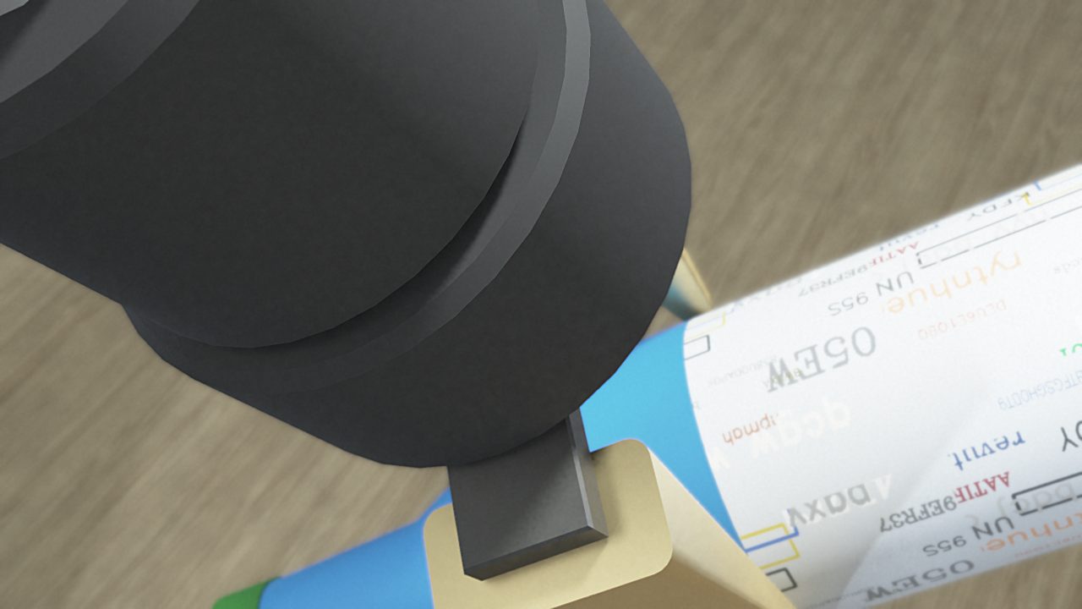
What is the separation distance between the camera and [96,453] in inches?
69.83

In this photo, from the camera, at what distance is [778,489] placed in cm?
27.1

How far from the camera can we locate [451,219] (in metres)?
0.14

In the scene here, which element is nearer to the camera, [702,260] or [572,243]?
[572,243]

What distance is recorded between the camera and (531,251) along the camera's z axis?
149 mm

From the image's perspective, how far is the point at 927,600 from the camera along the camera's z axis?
5.152ft

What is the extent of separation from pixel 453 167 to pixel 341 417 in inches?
1.57

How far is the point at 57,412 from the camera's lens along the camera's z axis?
1827 mm

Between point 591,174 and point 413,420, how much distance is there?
0.04 metres

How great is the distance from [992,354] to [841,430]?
1.30 inches

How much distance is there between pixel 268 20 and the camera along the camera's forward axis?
114 millimetres

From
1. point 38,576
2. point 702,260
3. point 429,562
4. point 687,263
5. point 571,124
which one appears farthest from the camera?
point 702,260

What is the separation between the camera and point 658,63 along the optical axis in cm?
233.0

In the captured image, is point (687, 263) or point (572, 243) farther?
point (687, 263)

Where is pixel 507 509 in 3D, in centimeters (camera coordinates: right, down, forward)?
(-0.5, 2.8, 17.7)

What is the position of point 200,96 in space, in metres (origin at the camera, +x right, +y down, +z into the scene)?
(-0.030, -0.018, 0.114)

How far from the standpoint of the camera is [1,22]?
0.12m

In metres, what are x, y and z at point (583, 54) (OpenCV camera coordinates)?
(0.005, -0.029, 0.152)

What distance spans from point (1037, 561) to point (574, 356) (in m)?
1.59

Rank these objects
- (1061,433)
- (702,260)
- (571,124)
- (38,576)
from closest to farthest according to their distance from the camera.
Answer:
1. (571,124)
2. (1061,433)
3. (38,576)
4. (702,260)

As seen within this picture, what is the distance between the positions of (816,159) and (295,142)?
207.7cm

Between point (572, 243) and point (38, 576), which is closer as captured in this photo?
point (572, 243)

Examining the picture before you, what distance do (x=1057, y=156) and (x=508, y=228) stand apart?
215.2cm
